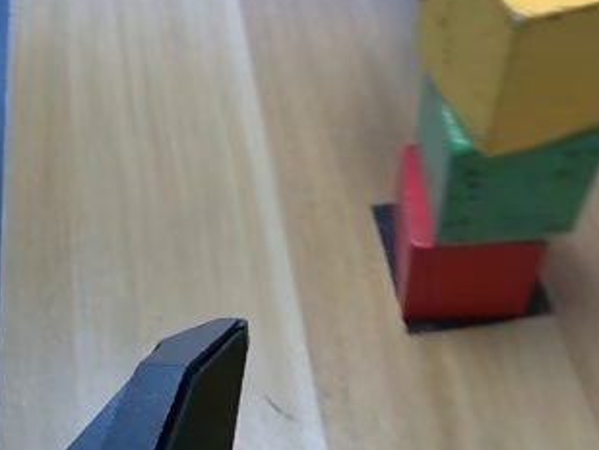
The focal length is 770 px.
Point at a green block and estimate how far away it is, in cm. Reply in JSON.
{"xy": [524, 194], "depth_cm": 18.9}
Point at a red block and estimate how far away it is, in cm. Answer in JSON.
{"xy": [460, 282], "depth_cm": 22.0}
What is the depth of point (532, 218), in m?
0.197
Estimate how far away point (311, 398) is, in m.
0.221
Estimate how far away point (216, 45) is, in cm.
29.5
